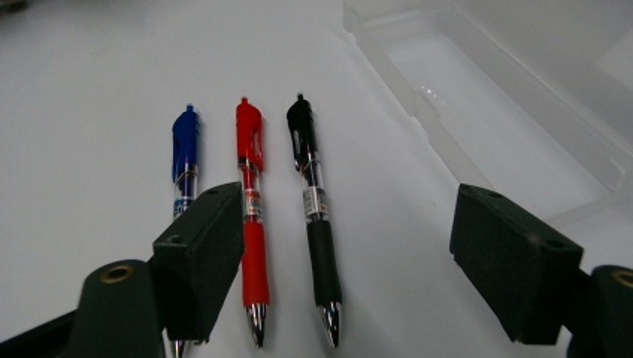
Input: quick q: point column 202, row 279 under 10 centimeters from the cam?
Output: yep
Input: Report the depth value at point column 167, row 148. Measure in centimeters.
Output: about 20.1 centimeters
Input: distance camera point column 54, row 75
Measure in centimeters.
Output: about 25.1 centimeters
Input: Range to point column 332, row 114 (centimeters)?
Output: about 20.9 centimeters
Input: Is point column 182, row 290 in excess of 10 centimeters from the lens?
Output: nope
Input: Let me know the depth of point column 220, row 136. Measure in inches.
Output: about 8.0 inches
